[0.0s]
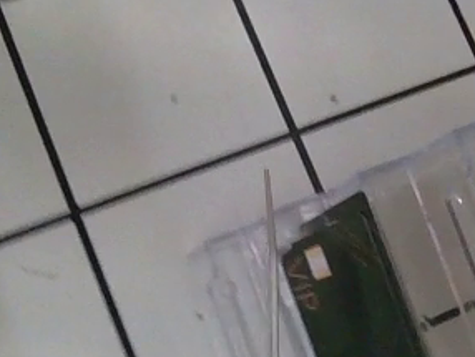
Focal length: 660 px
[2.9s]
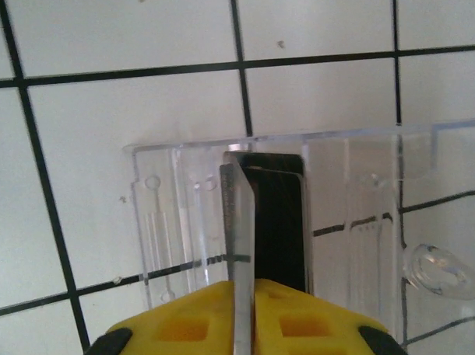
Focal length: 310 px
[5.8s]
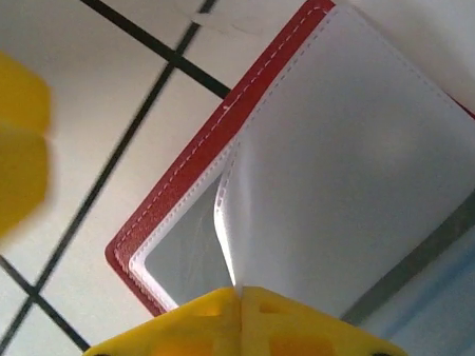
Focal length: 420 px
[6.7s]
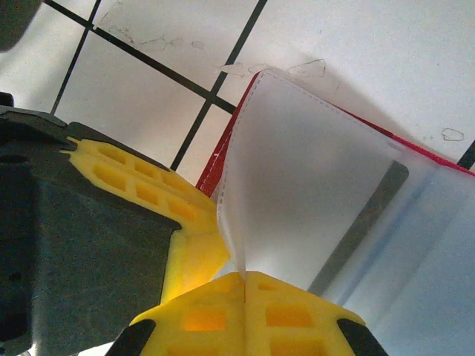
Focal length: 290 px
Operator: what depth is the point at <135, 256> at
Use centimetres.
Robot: 7.8 centimetres
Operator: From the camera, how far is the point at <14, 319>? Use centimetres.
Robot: 7.8 centimetres
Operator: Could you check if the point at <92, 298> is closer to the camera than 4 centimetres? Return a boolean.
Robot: false
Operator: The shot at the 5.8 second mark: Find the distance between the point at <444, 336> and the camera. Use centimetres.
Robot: 10.6 centimetres
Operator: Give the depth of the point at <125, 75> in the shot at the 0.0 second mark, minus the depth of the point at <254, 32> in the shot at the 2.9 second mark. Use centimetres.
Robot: 12.9 centimetres
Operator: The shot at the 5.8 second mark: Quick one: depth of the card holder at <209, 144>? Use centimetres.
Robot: 12.8 centimetres
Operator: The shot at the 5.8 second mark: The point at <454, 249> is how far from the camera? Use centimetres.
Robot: 10.5 centimetres
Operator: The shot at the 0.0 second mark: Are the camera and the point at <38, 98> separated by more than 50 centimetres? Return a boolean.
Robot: false
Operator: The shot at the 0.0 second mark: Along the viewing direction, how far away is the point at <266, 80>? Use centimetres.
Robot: 29.5 centimetres
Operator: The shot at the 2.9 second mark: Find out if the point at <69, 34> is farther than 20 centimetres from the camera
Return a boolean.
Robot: false
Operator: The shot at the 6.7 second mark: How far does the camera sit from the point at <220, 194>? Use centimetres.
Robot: 12.8 centimetres
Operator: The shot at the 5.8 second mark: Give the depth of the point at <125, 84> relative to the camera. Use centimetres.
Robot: 13.7 centimetres
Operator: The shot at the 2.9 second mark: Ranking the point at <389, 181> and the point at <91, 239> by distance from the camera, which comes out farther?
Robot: the point at <389, 181>
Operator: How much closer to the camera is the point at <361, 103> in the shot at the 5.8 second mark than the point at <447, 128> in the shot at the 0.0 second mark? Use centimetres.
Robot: 19.0 centimetres
